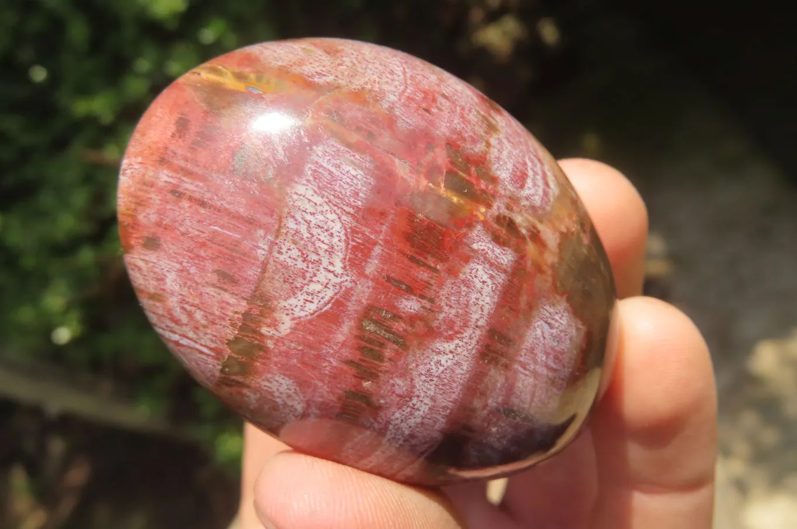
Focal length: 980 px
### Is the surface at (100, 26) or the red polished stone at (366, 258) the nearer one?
red polished stone at (366, 258)

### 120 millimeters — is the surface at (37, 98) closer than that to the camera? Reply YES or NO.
NO

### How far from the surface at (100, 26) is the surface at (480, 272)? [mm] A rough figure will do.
95

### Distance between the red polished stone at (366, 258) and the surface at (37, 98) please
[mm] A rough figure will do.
91

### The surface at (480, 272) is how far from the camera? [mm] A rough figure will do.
124

